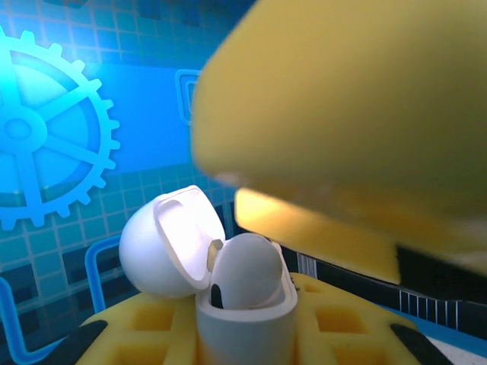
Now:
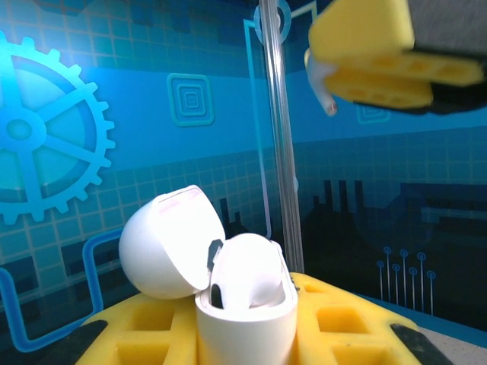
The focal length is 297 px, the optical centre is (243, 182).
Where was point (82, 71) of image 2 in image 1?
[86, 67]
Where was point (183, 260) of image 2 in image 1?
on the gripper
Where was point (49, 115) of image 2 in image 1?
[50, 114]
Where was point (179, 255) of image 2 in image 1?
on the gripper
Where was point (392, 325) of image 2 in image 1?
on the gripper
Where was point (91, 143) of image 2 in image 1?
[95, 143]
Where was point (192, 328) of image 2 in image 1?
on the gripper
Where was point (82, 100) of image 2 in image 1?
[85, 98]
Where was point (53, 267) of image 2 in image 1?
[54, 275]
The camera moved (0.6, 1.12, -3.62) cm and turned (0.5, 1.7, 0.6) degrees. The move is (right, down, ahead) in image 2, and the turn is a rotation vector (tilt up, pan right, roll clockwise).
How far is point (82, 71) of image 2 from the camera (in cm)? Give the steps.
Match in image 1: (86, 67)
Lens distortion: small
With the camera's turn undone = (86, 67) rotated by (-0.5, -1.7, -0.6) degrees = (74, 70)
Disparity in x = 74 - 82 = -8 px, too small to triangulate
Estimated depth: about 51.5 cm
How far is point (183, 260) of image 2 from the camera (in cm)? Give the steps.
Match in image 1: it moves with the camera, so can't triangulate
Estimated depth: about 6.0 cm
